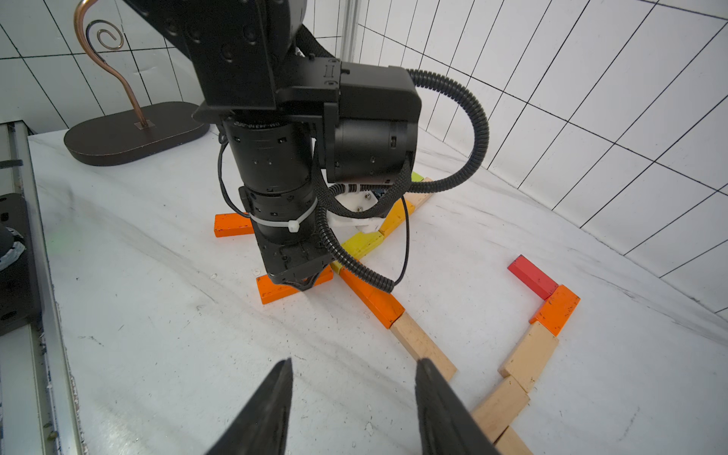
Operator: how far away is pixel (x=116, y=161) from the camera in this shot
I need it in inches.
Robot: Roughly 16.2 inches.
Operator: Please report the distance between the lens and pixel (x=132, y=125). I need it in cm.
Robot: Estimated at 46.5 centimeters.
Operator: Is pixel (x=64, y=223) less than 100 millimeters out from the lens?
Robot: no
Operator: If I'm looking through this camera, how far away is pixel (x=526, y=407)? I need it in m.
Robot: 0.268 meters from the camera.
